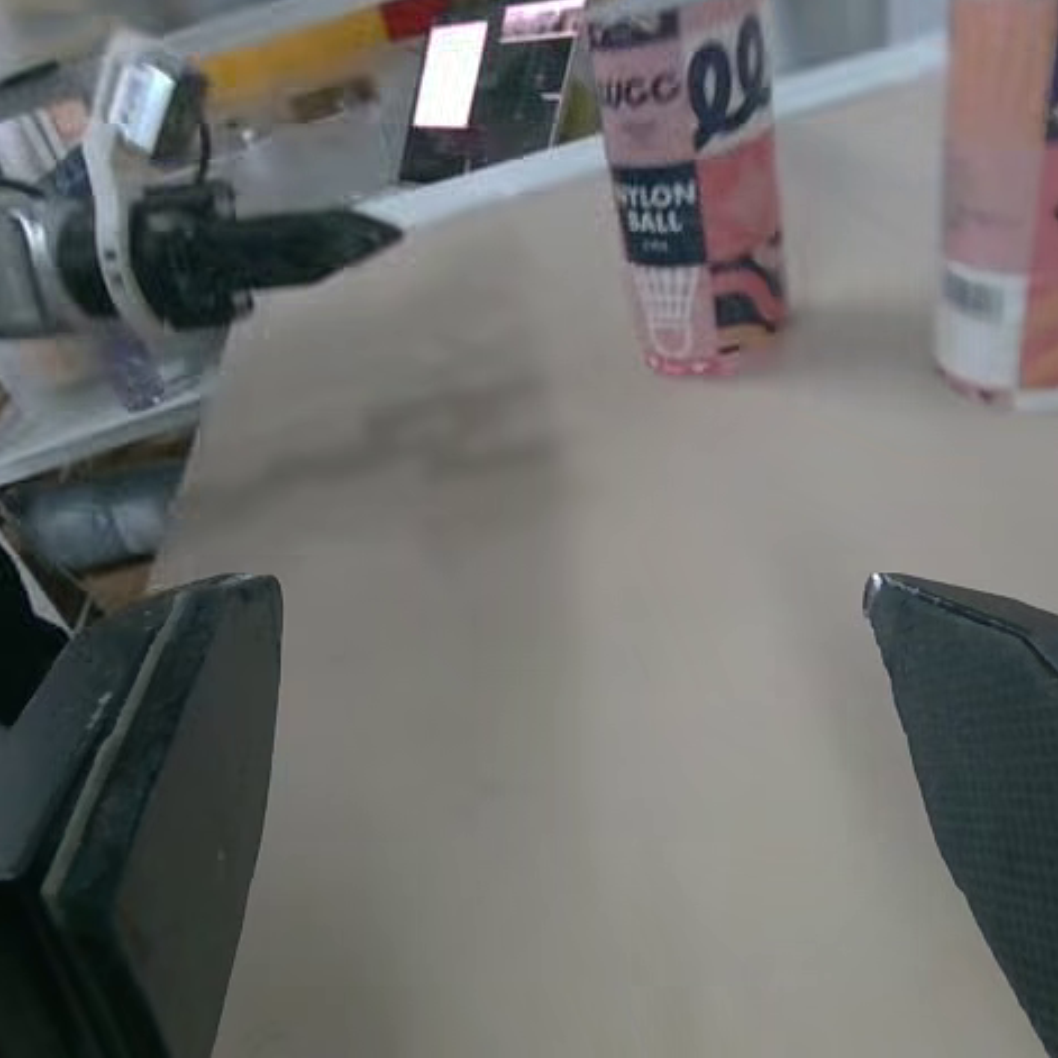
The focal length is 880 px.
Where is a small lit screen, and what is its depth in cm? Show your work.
Pixel: (450, 77)
Endpoints: (439, 130), (460, 24)
Size in the image = sqrt((460 - 439)^2 + (130 - 24)^2) = 108 px
Real size ≈ 11.6 cm
Distance from the camera = focal length * real size / size in the image = 880 * 11.6 / 108 = 94.5 cm
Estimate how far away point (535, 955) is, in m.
0.183
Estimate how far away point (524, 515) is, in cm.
32.0
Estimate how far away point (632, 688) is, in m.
0.237
